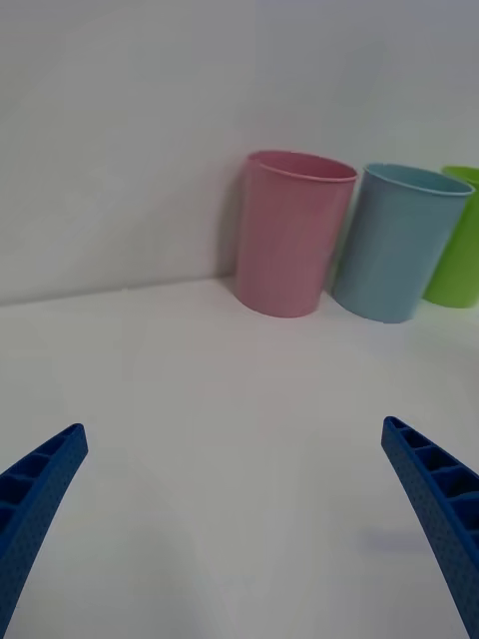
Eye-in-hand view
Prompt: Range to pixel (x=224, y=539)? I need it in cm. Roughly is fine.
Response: Around 31 cm

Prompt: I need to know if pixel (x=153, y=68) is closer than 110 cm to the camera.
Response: Yes

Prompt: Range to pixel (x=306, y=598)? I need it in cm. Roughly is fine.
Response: Around 28 cm

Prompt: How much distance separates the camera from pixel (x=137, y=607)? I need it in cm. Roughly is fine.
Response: Around 26 cm

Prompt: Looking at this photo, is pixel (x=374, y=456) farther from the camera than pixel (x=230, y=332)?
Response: No

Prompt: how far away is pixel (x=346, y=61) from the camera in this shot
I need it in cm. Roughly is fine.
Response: Around 60 cm

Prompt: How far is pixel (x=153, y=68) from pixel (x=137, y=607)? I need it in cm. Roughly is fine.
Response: Around 56 cm

